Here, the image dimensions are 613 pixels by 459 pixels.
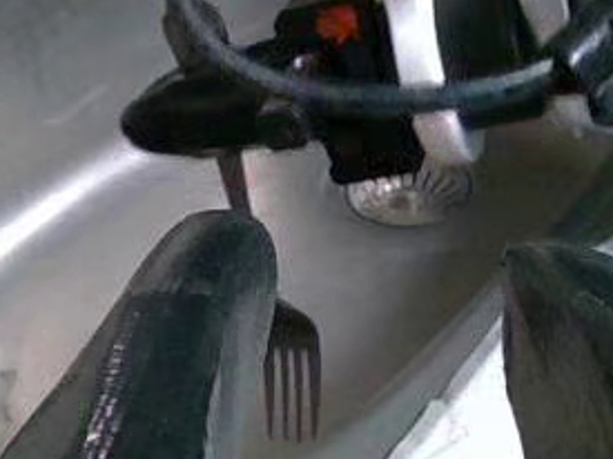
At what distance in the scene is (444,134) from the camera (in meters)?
0.26

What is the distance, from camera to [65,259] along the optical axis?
541 mm

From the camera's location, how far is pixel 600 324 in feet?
0.25

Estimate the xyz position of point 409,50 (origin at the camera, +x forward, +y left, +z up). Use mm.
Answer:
(259, -29, 51)

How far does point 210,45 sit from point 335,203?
1.025ft

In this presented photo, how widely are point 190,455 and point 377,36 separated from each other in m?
0.22

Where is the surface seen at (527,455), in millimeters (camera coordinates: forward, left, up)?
(98, -24, -24)

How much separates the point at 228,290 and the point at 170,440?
0.81 inches

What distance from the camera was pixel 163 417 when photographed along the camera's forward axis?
2.53 inches

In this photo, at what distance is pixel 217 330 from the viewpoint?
0.242 feet

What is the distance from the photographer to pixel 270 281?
0.10 metres

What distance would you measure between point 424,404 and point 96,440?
17.9cm

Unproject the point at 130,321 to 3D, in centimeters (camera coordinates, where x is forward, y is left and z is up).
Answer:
(7.4, 1.4, -0.8)

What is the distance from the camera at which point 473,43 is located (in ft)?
0.85

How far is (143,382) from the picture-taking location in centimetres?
6.7

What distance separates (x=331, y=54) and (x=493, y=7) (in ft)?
0.17

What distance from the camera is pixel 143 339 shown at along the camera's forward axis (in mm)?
71
